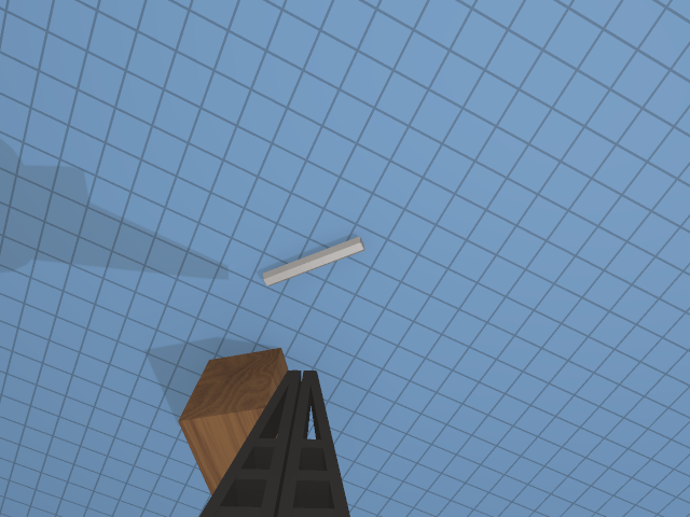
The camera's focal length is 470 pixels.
[INFO] front-most of point (x=417, y=350), the block at (x=229, y=407): The block at (x=229, y=407)
[INFO] depth of point (x=538, y=516): 7.7 inches
[INFO] range the block at (x=229, y=407) to point (x=417, y=350): 2.6 inches
[INFO] estimated depth of point (x=584, y=238): 5.8 inches
